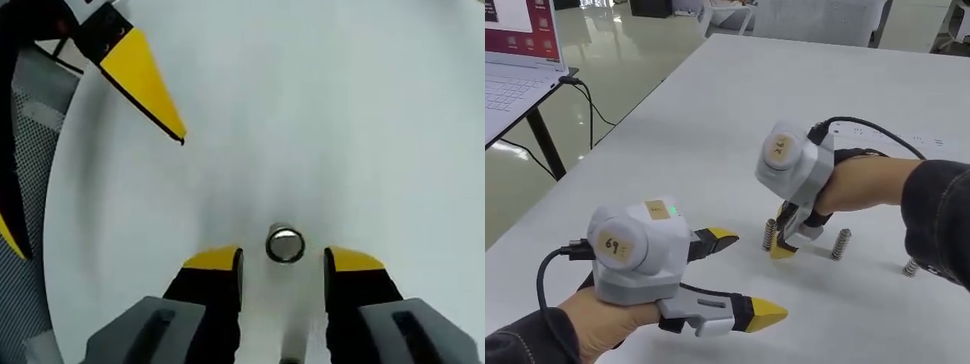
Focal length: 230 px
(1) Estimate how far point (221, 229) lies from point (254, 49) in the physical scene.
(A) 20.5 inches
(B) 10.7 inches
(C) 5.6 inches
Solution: C
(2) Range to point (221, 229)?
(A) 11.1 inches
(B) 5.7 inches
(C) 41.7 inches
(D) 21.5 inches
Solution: B
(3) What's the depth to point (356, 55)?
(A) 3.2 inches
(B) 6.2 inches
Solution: B
